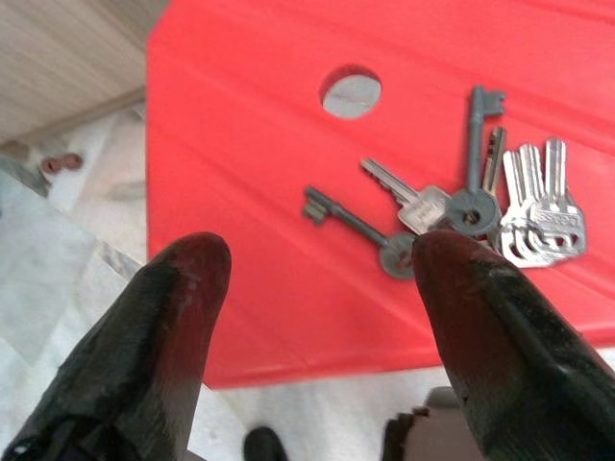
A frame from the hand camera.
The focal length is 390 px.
The distance between the lens and the keys @ (462,207) is 15.3 centimetres.
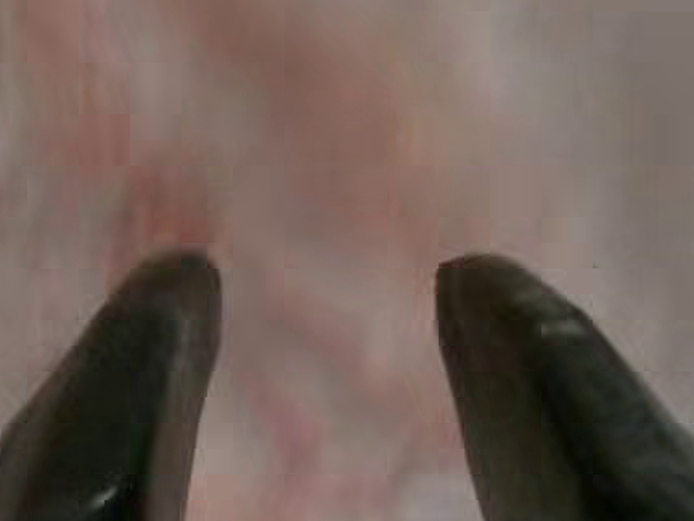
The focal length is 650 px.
The distance between the lens and the spot at pixel (79,0) is 13.9 centimetres.
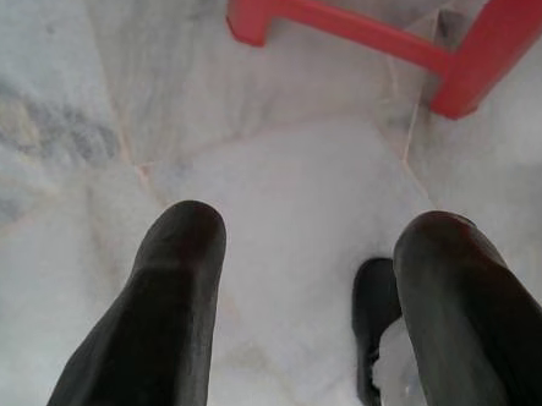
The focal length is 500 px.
The distance between the lens and the spot at pixel (454,280) is 7.9 centimetres.
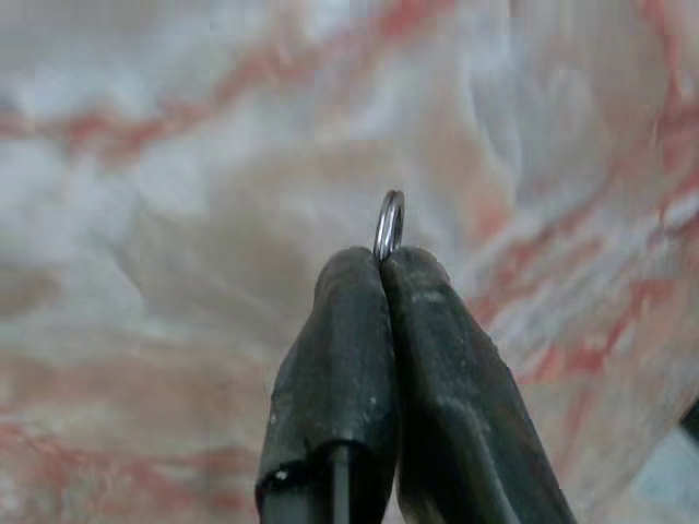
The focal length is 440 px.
The distance between the lens and the spot at pixel (260,206) is 19.9 centimetres.
